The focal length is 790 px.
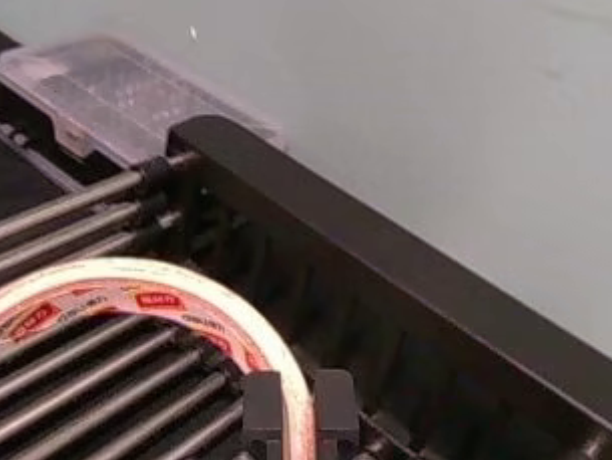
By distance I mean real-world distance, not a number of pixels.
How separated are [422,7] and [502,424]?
7.40 inches

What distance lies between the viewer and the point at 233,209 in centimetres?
34.0

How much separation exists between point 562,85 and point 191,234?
176 mm

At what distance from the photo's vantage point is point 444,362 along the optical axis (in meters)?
0.293

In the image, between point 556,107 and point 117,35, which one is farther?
point 117,35

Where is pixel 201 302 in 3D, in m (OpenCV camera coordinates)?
(-0.025, 0.017, 0.191)

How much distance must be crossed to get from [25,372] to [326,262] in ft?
0.412

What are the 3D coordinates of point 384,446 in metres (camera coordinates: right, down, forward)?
(0.030, 0.083, 0.316)

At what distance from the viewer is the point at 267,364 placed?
0.185 m

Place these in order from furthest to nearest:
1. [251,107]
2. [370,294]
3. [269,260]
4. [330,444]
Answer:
[251,107] → [269,260] → [370,294] → [330,444]

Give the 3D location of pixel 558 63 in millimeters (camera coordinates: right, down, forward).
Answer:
(107, -70, 333)

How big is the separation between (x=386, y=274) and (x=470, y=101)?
0.115 meters

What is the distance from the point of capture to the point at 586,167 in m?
0.343

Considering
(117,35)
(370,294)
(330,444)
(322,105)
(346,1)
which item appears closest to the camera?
(330,444)

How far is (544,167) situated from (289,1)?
15.8cm

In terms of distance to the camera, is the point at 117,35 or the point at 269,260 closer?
the point at 269,260

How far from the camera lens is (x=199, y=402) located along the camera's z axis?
1.061 ft

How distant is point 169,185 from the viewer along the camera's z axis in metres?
0.348

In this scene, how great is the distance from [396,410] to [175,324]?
0.331 feet

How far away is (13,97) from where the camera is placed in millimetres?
436

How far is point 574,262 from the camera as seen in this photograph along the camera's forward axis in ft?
1.194

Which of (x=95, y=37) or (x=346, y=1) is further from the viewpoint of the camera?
(x=95, y=37)

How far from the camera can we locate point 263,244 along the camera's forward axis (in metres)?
0.333
